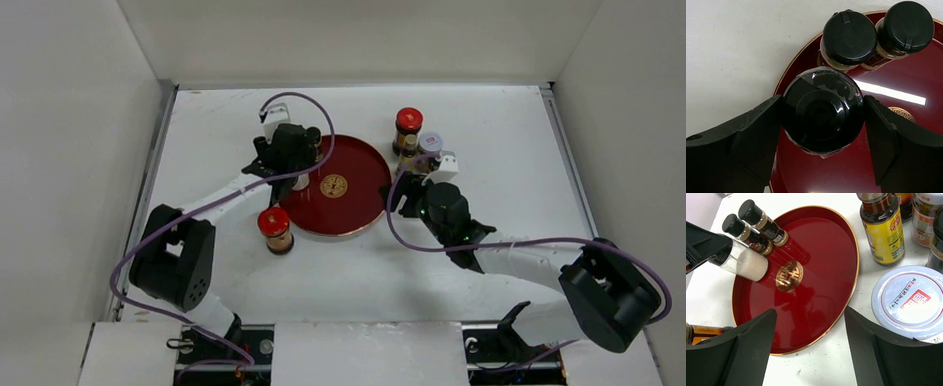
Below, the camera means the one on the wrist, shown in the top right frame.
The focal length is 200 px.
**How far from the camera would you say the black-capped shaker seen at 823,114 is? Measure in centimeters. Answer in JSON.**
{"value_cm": 12.5}

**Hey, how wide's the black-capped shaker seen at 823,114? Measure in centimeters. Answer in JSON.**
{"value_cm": 5.7}

